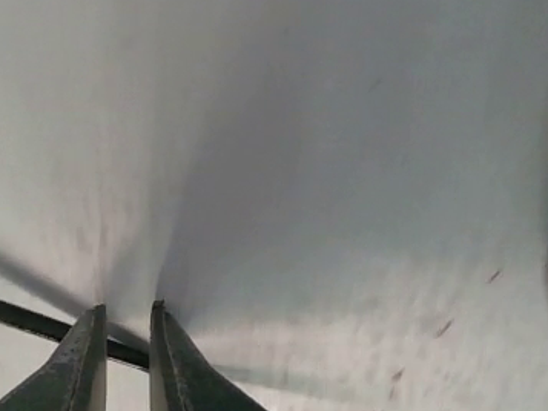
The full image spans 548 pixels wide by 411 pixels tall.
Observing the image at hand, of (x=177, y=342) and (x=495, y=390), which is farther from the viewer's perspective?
(x=495, y=390)

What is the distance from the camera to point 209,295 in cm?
14.0

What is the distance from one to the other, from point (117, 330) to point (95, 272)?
17 mm

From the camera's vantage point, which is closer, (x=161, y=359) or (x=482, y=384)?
(x=161, y=359)

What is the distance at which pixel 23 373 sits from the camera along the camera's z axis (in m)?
0.16

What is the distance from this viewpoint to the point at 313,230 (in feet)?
0.42

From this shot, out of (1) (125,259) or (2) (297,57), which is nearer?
(2) (297,57)

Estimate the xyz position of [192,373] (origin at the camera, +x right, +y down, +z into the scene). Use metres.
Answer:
(-0.013, 0.026, 0.101)

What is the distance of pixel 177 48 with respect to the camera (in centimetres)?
11.5

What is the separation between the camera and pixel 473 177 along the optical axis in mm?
119

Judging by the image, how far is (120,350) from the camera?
0.15m

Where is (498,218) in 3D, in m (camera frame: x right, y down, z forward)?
(0.037, 0.002, 0.122)

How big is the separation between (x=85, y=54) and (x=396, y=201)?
6.1cm

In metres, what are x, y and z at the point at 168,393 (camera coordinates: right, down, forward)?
(-0.015, 0.027, 0.093)

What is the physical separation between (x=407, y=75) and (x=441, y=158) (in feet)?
0.05

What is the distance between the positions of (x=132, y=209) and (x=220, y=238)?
1.9cm

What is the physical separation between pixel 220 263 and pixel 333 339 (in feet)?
0.09

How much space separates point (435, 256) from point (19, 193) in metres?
0.08

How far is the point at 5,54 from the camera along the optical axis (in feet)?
0.39

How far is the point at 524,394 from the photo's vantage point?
140mm

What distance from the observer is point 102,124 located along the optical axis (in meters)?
0.12
